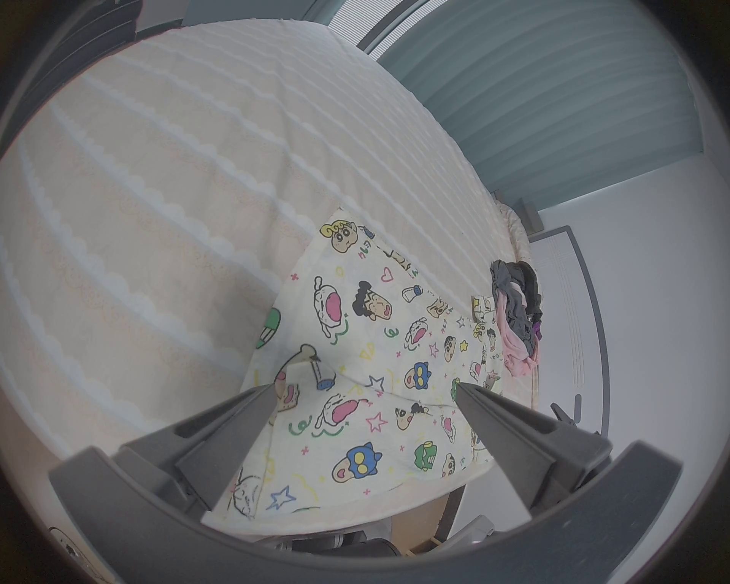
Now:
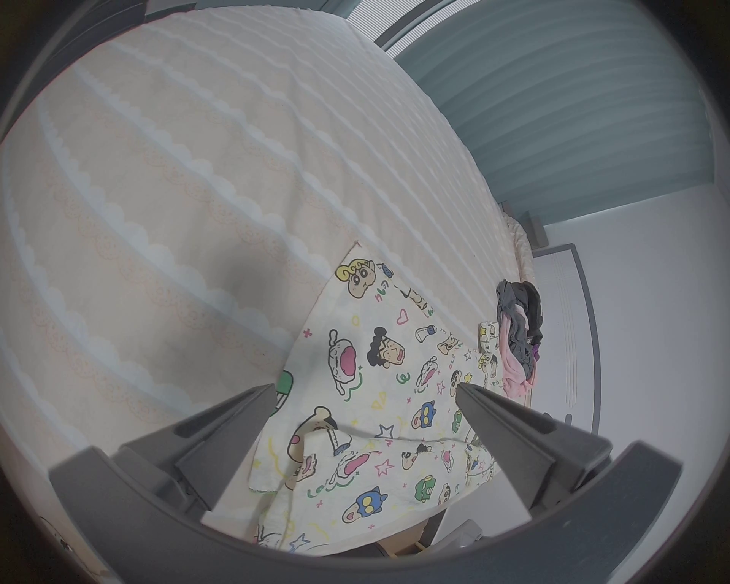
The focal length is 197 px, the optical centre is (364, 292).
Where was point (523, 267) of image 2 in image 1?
[518, 250]
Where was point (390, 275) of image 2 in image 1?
[372, 236]
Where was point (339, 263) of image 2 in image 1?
[323, 223]
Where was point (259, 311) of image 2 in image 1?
[252, 255]
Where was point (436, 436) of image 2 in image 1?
[434, 401]
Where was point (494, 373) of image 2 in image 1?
[493, 346]
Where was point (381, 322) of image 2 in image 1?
[365, 277]
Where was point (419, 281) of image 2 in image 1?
[403, 247]
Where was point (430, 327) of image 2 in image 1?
[416, 287]
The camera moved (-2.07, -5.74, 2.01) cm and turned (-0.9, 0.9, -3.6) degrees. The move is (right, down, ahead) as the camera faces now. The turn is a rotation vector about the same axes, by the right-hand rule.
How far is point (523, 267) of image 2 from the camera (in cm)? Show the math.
In image 1: (518, 250)
Lens distortion: too large to triangulate
Depth ~ 94.2 cm
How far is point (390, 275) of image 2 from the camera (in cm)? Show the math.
In image 1: (372, 236)
Lens distortion: small
With the camera's turn undone = (372, 236) rotated by (0.9, -0.9, 3.6) degrees = (373, 233)
Disparity in y = 233 - 275 = -42 px
Pixels from centre = 233 - 292 = -59 px
Depth = (focal length * move down - pixels from centre * move ahead) / disparity = (197 * (-5.74) - (-59) * 2.01) / (-42) = (-1130.78 - (-118.59)) / (-42) = -1012.19 / (-42) = 24.1 cm
